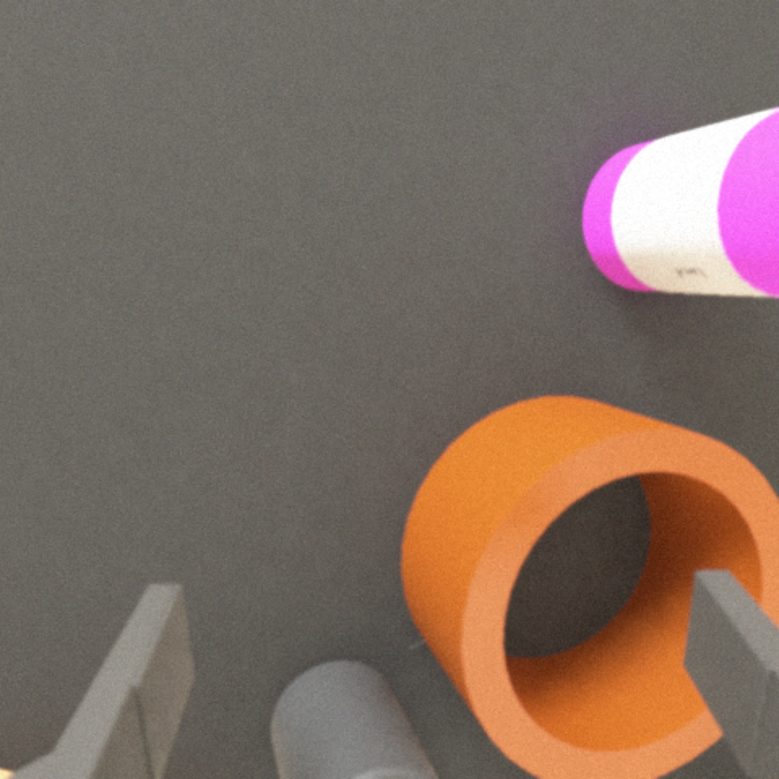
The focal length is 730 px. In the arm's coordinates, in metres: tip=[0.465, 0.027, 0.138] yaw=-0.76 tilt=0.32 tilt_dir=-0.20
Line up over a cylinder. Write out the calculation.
Cylinder: pixel (344, 727)
Going straight down, the gripper lands at: (356, 515)
Error right in the image ≈ -0.013 m
Error up in the image ≈ -0.044 m
Image right, in the arm's axes = (cos(yaw), sin(yaw)) = (cos(-0.76), sin(-0.76)) = (0.725, -0.689)
Image up, in the arm's axes = (-sin(yaw), cos(yaw)) = (0.689, 0.725)
Move = error right * image right + error up * image up = -0.013 * (0.725, -0.689) + (-0.044) * (0.689, 0.725) = (-0.040, -0.023) m
New position = tip + move = (0.465, 0.027) + (-0.040, -0.023) = (0.425, 0.004) m
Distance to move = sqrt((-0.040)^2 + (-0.023)^2) = 0.046 m
Lined up to begin with (within 0.02 m)? 0.046 >= 0.02, so no
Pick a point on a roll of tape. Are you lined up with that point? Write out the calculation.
Roll of tape: pixel (632, 661)
Going straight down, the gripper lands at: (356, 515)
Error right in the image ≈ 0.081 m
Error up in the image ≈ -0.050 m
Image right, in the arm's axes = (cos(yaw), sin(yaw)) = (cos(-0.76), sin(-0.76)) = (0.725, -0.689)
Image up, in the arm's axes = (-sin(yaw), cos(yaw)) = (0.689, 0.725)
Move = error right * image right + error up * image up = 0.081 * (0.725, -0.689) + (-0.050) * (0.689, 0.725) = (0.024, -0.092) m
New position = tip + move = (0.465, 0.027) + (0.024, -0.092) = (0.489, -0.065) m
Distance to move = sqrt(0.024^2 + (-0.092)^2) = 0.095 m
Lined up (within 0.02 m)? 0.095 >= 0.02, so no
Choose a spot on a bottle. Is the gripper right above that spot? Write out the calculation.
Bottle: pixel (752, 205)
Going straight down, the gripper lands at: (356, 515)
Error right in the image ≈ 0.074 m
Error up in the image ≈ 0.082 m
Image right, in the arm's axes = (cos(yaw), sin(yaw)) = (cos(-0.76), sin(-0.76)) = (0.725, -0.689)
Image up, in the arm's axes = (-sin(yaw), cos(yaw)) = (0.689, 0.725)
Move = error right * image right + error up * image up = 0.074 * (0.725, -0.689) + 0.082 * (0.689, 0.725) = (0.110, 0.008) m
New position = tip + move = (0.465, 0.027) + (0.110, 0.008) = (0.575, 0.035) m
Distance to move = sqrt(0.110^2 + 0.008^2) = 0.110 m
Lined up (within 0.02 m)? 0.110 >= 0.02, so no
